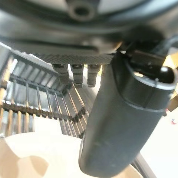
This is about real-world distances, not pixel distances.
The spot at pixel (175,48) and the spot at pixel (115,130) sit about 50 mm from each other.
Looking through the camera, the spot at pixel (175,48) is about 54 mm away.
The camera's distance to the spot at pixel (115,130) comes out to 59 mm.
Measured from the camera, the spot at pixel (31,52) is 63 mm away.
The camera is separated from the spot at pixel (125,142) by 61 mm.
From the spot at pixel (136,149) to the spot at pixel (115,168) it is 22 mm.
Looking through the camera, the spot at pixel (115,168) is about 73 mm away.
